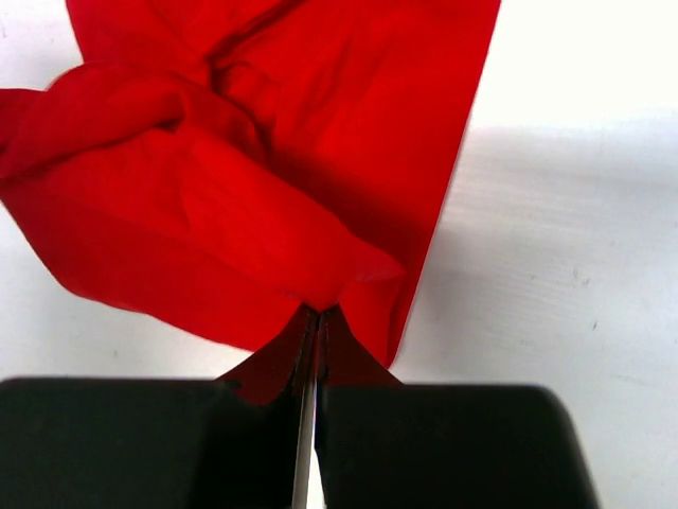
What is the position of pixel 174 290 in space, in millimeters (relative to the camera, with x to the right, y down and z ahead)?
(-95, 17, 239)

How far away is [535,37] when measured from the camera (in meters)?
0.173

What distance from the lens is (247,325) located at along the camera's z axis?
0.259m

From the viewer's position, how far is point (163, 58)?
0.221m

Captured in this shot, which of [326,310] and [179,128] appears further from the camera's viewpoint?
[179,128]

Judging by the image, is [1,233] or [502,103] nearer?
[502,103]

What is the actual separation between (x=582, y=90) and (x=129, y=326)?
0.331 m

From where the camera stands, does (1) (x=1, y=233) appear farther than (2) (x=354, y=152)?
Yes

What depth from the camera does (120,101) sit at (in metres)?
0.189

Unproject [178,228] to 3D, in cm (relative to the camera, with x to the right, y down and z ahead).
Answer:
(-7.7, -1.5, 19.8)

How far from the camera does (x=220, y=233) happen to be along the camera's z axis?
0.183m

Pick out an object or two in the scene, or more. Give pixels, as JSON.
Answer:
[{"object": "cloth", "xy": [265, 159]}]

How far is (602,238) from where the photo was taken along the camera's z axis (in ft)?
0.618

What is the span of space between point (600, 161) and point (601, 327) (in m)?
0.080

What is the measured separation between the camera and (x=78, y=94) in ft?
0.621

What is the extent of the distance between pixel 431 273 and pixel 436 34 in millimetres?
114

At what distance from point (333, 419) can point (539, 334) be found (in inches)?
8.26

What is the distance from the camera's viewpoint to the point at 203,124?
0.199m
